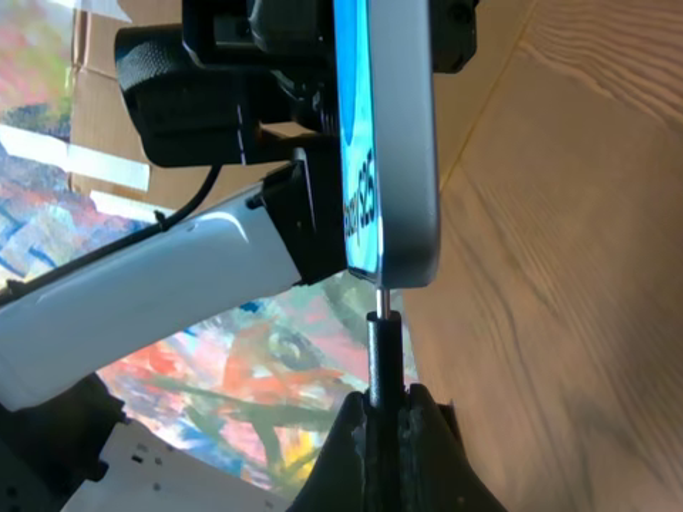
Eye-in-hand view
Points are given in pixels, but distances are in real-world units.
So how far is the spot at pixel (483, 182) from the spot at pixel (296, 188)? Roughly is fine. 479 millimetres.
Need depth of the spot at pixel (493, 367) from the camera. Roughly is fine. 501 millimetres.
how much deeper in the frame is the spot at pixel (202, 349) than the spot at pixel (296, 188)
Roughly is fine. 790 millimetres.
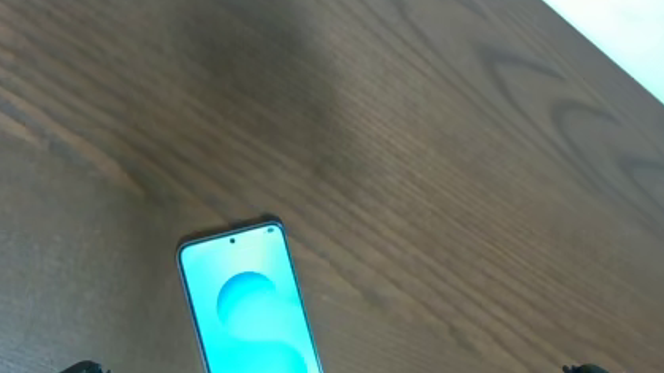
So how far is the spot at pixel (293, 232) from the spot at pixel (249, 354)? Roughly is fine. 85 millimetres.
Need depth of the spot at pixel (249, 354) from the camera. Roughly is fine. 308 millimetres.
how much deeper in the frame is the spot at pixel (530, 30) than the spot at pixel (293, 232)
Roughly is fine. 154 millimetres.
